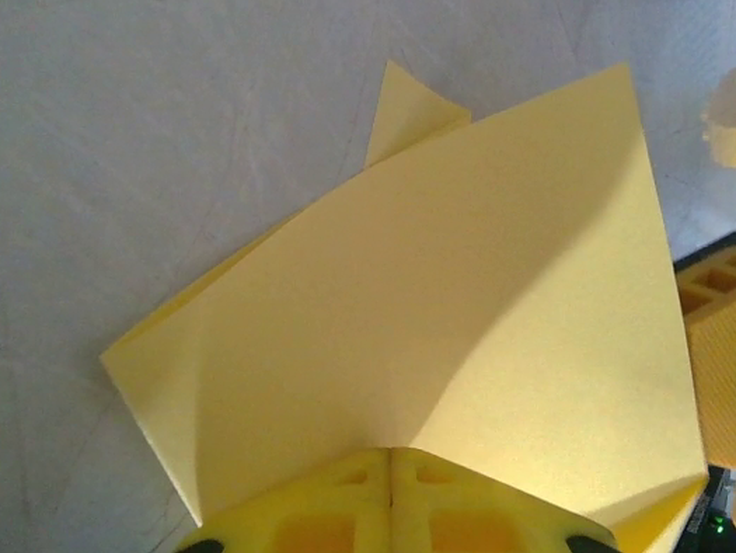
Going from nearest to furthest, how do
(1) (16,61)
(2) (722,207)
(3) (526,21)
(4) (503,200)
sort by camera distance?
1. (1) (16,61)
2. (4) (503,200)
3. (3) (526,21)
4. (2) (722,207)

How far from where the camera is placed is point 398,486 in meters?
0.076

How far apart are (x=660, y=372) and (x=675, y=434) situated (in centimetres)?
1.6

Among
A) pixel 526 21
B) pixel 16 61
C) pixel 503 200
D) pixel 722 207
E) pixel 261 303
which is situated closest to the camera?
pixel 16 61

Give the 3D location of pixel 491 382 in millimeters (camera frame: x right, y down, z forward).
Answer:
(22, 19, 99)

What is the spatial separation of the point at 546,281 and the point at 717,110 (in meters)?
0.237

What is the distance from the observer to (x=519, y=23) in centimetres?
11.3

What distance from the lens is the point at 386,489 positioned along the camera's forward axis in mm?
75

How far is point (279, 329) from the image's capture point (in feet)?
0.239

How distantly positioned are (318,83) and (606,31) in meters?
0.109

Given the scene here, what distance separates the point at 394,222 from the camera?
0.280ft

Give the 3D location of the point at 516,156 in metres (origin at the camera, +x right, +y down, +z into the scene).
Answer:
(0.026, -0.021, 0.094)

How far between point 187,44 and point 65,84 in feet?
0.046

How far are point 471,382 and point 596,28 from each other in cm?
10.4

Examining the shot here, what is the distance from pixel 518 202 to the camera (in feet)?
0.311

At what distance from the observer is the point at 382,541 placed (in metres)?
0.063

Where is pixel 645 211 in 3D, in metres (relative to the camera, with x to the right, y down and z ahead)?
(0.052, -0.012, 0.101)

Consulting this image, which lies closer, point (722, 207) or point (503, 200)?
point (503, 200)

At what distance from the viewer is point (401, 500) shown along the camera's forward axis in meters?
0.072

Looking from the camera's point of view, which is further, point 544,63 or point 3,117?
point 544,63

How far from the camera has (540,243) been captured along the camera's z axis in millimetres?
98

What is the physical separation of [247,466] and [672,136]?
21.1 cm

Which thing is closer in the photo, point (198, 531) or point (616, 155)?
point (198, 531)
